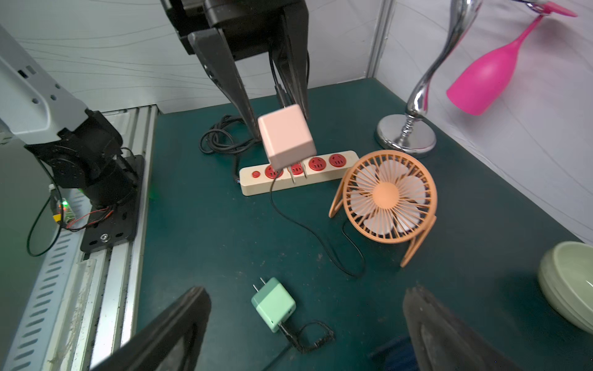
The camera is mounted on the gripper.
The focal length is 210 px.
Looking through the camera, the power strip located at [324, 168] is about 43.5 cm away.
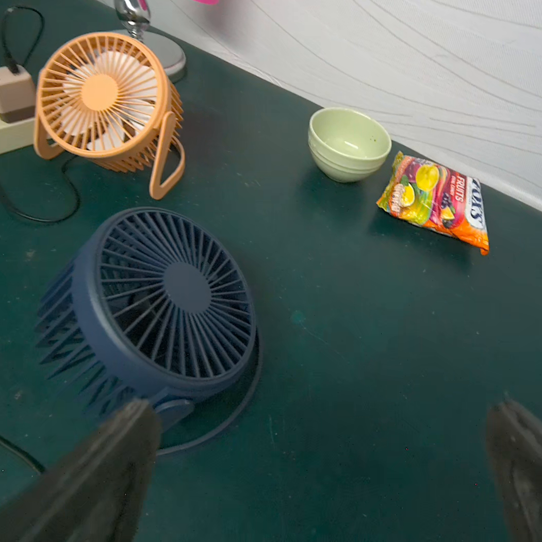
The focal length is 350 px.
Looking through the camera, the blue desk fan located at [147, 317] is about 20.6 cm away.
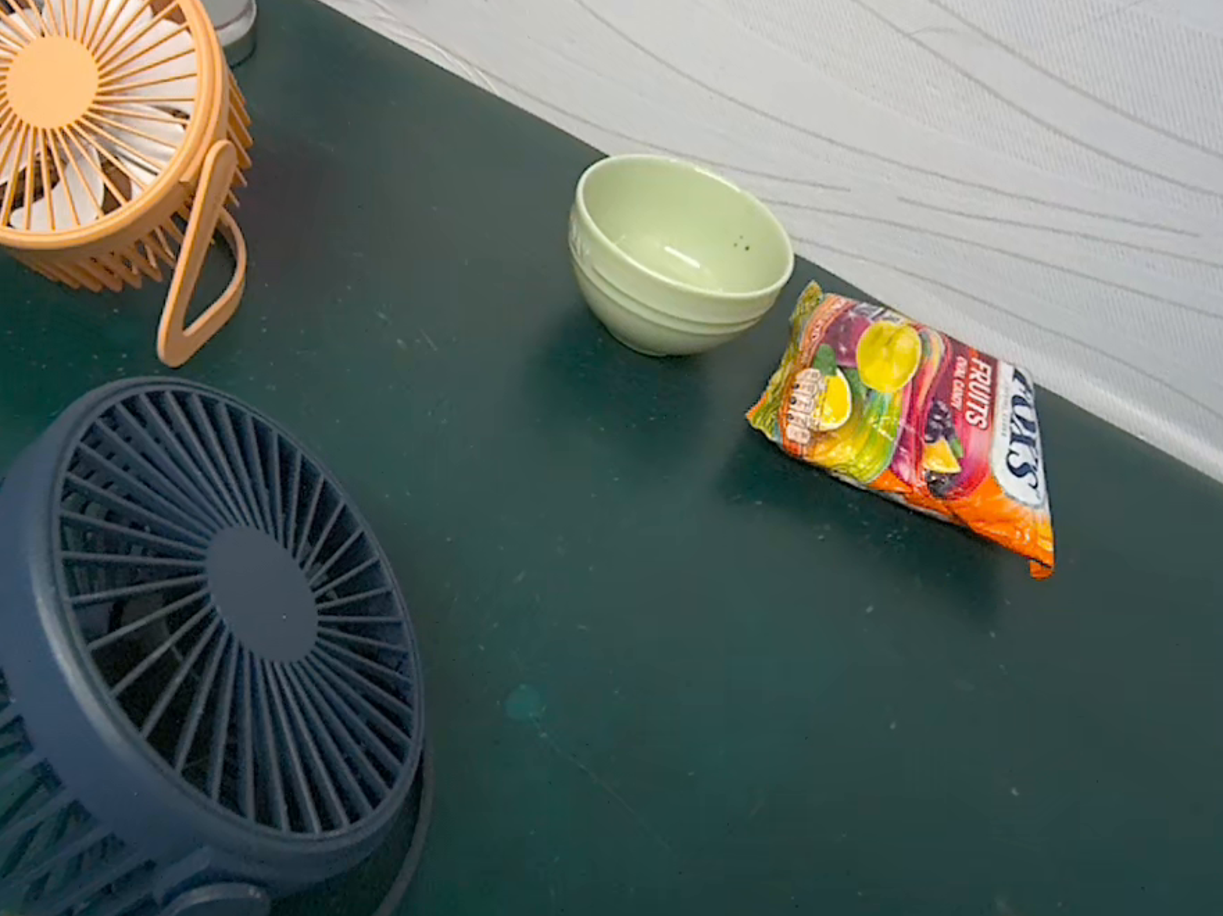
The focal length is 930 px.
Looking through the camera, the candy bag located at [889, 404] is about 46.1 cm away.
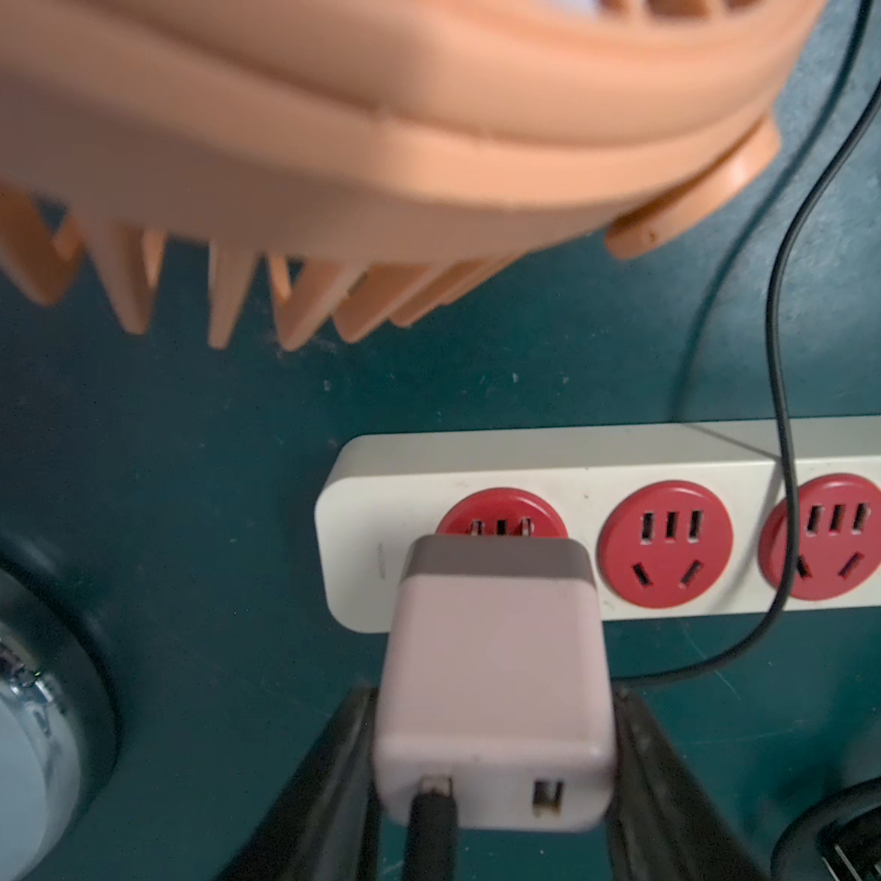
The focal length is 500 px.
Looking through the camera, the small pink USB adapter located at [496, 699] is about 8.0 cm away.
